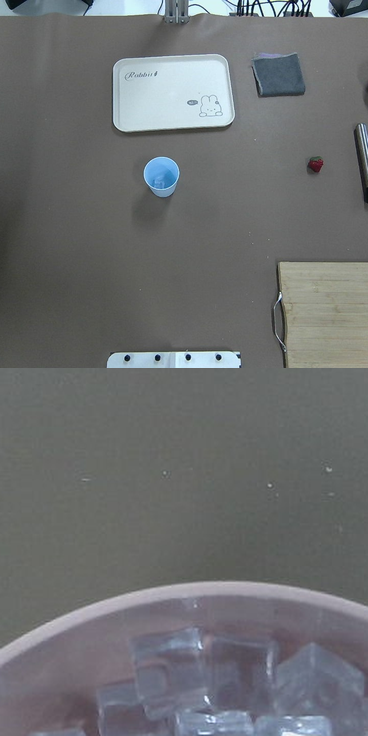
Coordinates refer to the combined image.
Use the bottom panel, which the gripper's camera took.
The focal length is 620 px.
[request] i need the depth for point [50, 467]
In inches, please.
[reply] 10.0in.
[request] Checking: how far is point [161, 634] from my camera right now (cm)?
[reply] 19.1cm.
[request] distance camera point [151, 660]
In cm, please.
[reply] 19.8cm.
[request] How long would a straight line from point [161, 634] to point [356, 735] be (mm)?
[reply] 65mm.
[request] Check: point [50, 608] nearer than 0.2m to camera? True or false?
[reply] False.
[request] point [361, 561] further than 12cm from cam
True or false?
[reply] True.
